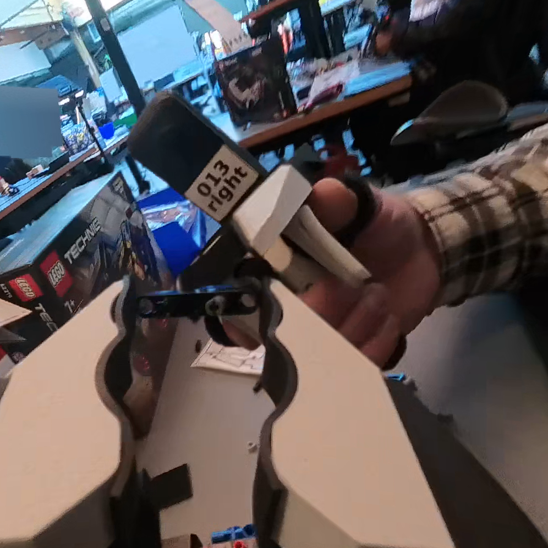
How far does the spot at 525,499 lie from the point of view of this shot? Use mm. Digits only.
256
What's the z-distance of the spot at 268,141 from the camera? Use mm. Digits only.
1759
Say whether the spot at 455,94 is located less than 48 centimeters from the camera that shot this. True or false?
false
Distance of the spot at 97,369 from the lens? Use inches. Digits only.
3.5
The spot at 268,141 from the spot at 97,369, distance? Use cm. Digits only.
174.3
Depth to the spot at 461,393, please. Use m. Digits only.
0.333
